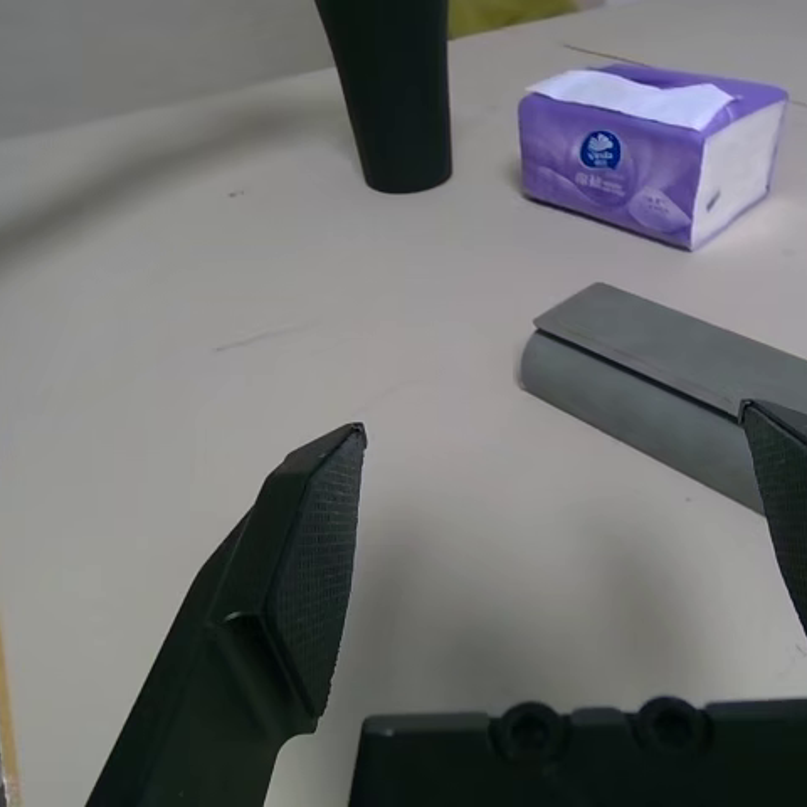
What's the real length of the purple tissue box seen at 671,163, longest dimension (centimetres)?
At its longest, the purple tissue box seen at 671,163 measures roughly 14.7 cm.
